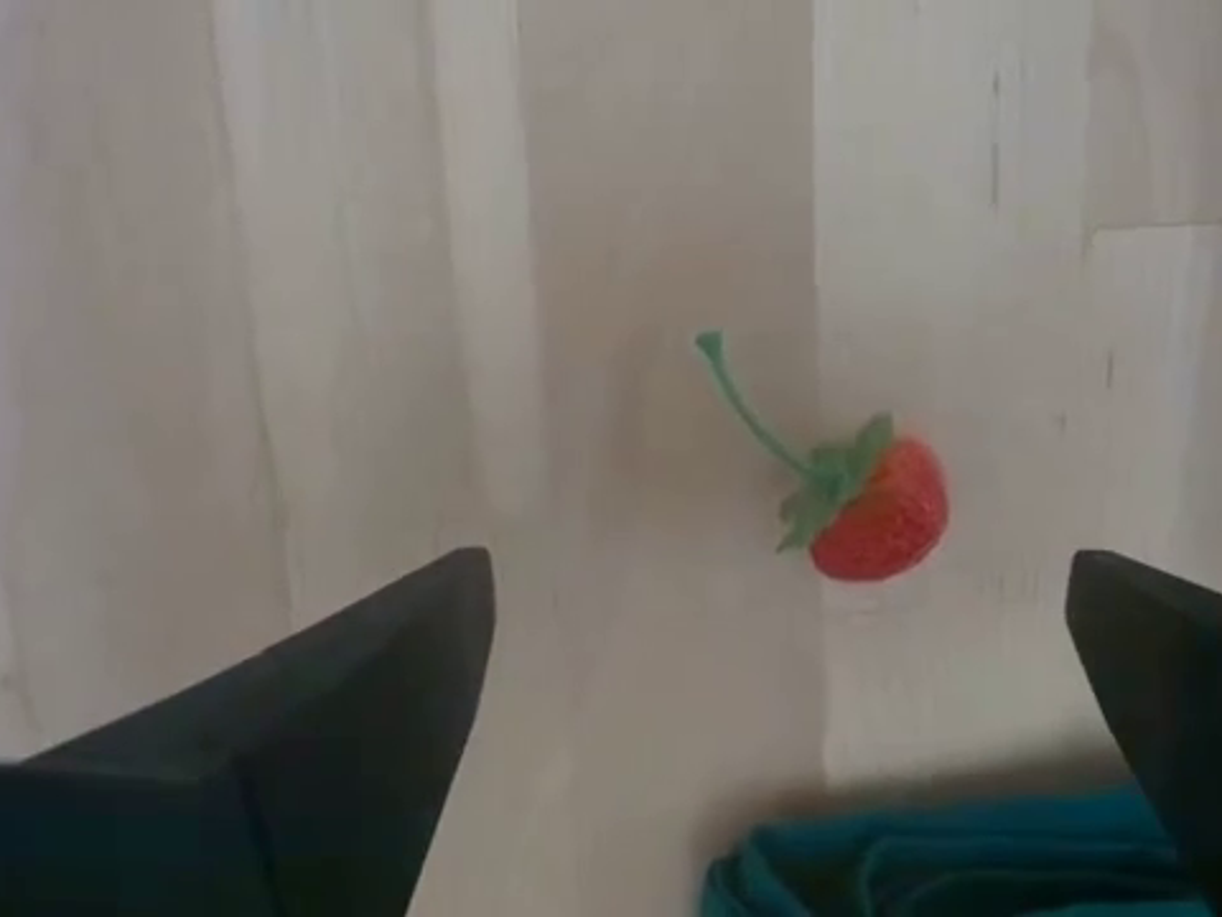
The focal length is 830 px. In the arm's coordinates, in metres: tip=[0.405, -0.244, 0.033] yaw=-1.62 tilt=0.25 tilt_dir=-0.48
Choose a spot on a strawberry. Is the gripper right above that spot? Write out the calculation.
Strawberry: pixel (879, 510)
Where the gripper would land: (718, 530)
Gap right in the image ≈ 0.024 m
Gap up in the image ≈ 0.006 m
Image right, in the arm's axes = (cos(yaw), sin(yaw)) = (cos(-1.62), sin(-1.62)) = (-0.049, -0.999)
Image up, in the arm's axes = (-sin(yaw), cos(yaw)) = (0.999, -0.049)
Move = gap right × image right + gap up × image up = 0.024 × (-0.049, -0.999) + 0.006 × (0.999, -0.049) = (0.005, -0.024) m
New position = tip + move = (0.405, -0.244) + (0.005, -0.024) = (0.410, -0.268) m
Length of the move = √(0.005² + (-0.024)²) = 0.025 m
Lined up (within 0.02 m)? 0.025 ≥ 0.02, so no
